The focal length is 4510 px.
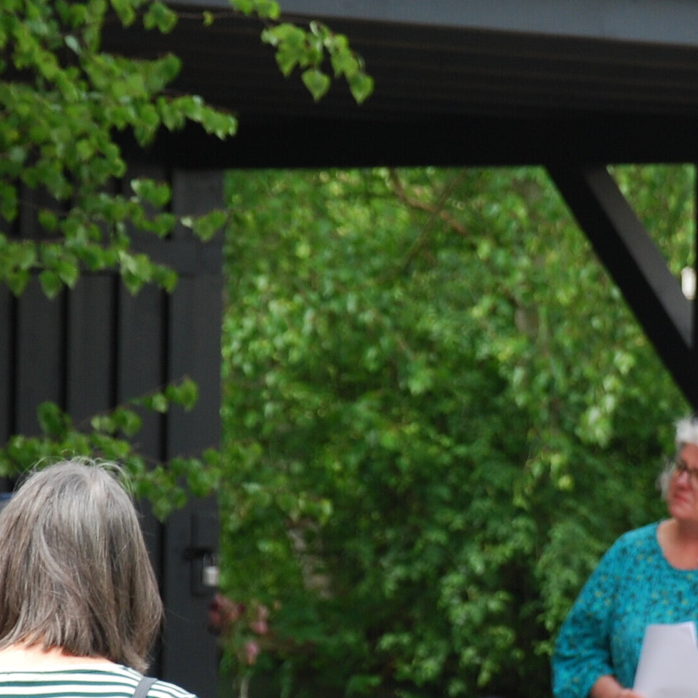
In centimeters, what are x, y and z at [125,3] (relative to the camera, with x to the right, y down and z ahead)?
(-55, -86, 1119)

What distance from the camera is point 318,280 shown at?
114 ft

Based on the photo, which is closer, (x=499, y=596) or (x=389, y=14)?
(x=389, y=14)

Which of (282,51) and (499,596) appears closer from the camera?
(282,51)

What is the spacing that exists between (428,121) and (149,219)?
5.20 m

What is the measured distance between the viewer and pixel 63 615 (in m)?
5.61

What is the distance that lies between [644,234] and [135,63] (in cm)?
590

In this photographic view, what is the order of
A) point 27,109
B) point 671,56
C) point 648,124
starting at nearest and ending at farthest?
point 27,109, point 671,56, point 648,124

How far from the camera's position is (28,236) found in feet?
55.7

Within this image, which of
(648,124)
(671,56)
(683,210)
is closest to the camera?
(671,56)

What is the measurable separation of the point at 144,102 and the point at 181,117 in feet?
0.64

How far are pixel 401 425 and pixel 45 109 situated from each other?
22825 millimetres

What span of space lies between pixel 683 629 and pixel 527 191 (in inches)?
905

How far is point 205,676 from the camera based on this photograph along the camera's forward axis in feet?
59.2

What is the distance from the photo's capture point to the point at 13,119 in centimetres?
1172

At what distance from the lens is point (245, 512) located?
20.5m

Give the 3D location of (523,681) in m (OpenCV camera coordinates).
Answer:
(1.34, 2.56, 34.59)

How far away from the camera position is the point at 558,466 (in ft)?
106

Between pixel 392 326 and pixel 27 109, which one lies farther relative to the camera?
pixel 392 326

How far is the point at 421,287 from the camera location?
34.8m

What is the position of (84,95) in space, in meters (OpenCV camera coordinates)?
(-0.69, -0.66, 11.79)

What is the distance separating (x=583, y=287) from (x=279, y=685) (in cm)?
461

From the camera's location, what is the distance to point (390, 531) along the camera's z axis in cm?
3488
